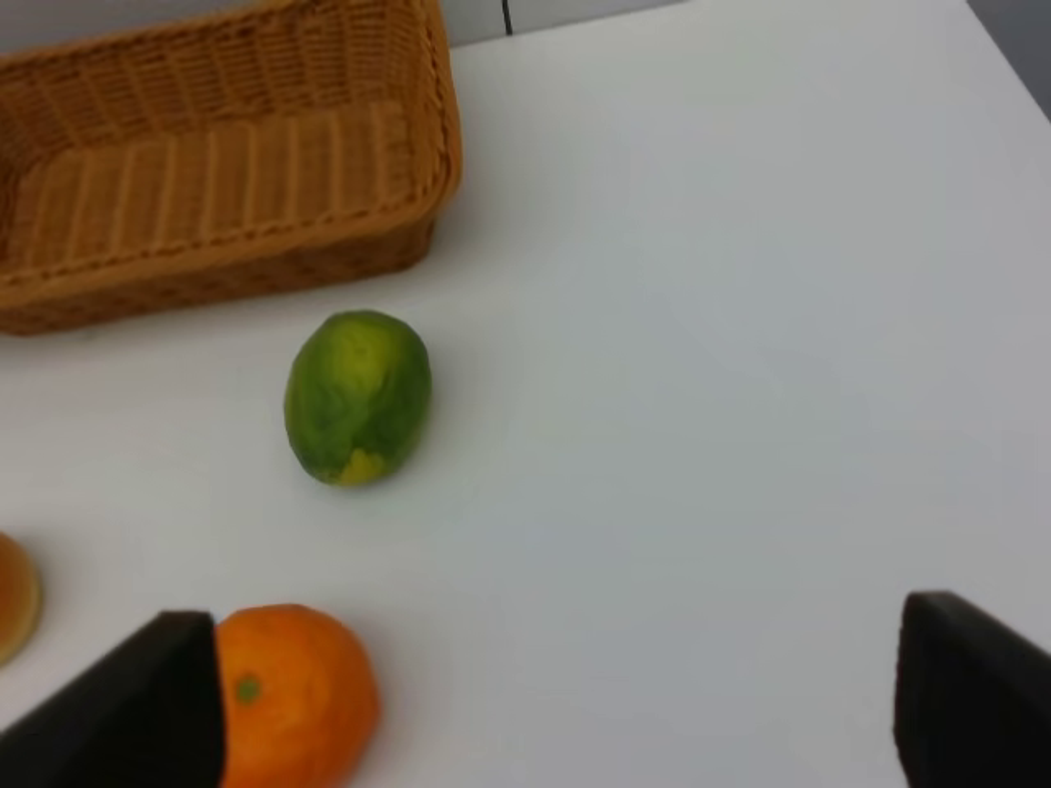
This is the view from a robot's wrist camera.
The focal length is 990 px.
Give your best guess for how wide the green fruit is. Report lengths in centimeters. Answer in JSON.
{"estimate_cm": 6.2}
what is distance of the light tan basket to the camera
Report lengths in centimeters. Answer in JSON.
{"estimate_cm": 58.2}
How far from the orange at (296,698) is the green fruit at (358,398), in centimeters? Answer in JSON.
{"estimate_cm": 12.7}
